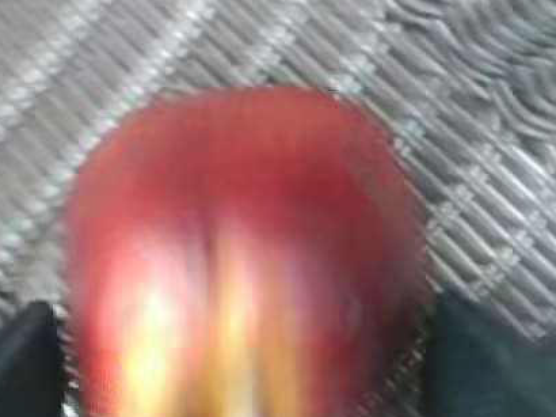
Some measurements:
Depth to pixel (101,53), please. No need to be exact. Answer: 162 mm
How far is pixel (143,65) from me, looking through this camera? No need to be exact. Answer: 163 mm
What distance separates pixel (101,53) from pixel (483,352)? No need to be exact. Answer: 114 mm
Find the distance between pixel (483,352) and the camera. No need to be exact. Answer: 97 mm
Find the real distance, not the image one, between pixel (143,65) and pixel (475,357). No need to be exact. Answer: 106 mm
From the viewpoint of this shot, is pixel (26,370) under 70 mm away? Write 1 for yes and 0 for no. Answer: 0
